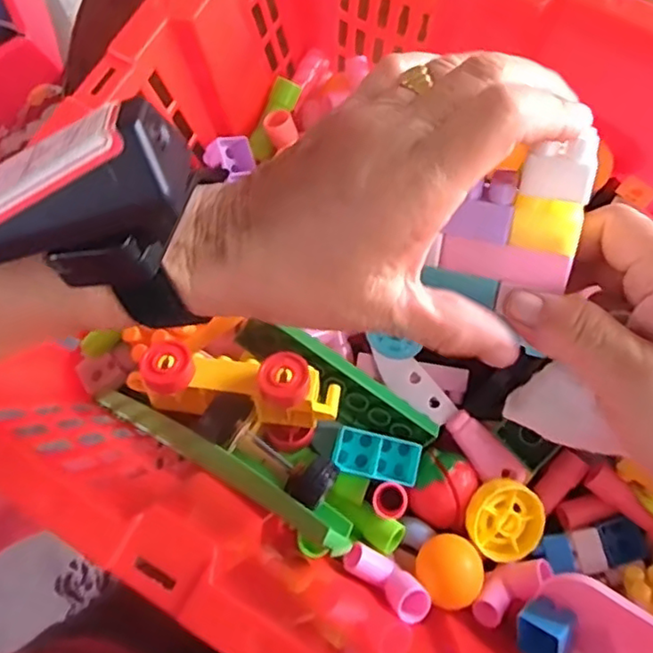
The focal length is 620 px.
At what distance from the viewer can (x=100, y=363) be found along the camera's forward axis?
1.320 ft

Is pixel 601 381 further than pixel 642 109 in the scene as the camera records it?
No

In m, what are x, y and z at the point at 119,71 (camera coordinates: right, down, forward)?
(-0.105, -0.130, 0.306)

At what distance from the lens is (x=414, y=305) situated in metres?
0.215

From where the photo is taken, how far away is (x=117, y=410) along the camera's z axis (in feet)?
1.224

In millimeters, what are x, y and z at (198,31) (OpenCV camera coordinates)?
(-68, -157, 317)

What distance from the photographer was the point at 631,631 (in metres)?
0.325

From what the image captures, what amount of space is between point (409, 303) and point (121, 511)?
0.477 feet

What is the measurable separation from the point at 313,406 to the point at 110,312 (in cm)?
15.2

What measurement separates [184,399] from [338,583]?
0.433ft

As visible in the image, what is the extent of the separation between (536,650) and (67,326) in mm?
278

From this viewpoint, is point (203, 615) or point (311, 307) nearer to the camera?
point (311, 307)

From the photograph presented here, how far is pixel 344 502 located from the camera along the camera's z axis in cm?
37.4

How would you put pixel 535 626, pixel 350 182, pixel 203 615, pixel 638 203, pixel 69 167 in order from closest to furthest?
pixel 69 167
pixel 350 182
pixel 203 615
pixel 535 626
pixel 638 203

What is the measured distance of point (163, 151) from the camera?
0.185m

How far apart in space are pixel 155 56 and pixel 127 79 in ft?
0.068

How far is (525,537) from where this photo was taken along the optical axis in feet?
1.233

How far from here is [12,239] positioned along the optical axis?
189 mm

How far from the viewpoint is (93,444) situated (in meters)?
0.327

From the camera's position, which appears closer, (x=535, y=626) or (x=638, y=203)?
(x=535, y=626)

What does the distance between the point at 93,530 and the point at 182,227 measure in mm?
129

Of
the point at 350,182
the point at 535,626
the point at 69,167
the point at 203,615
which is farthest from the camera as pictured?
the point at 535,626

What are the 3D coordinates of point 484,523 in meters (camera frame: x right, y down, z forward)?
(0.090, 0.111, 0.369)
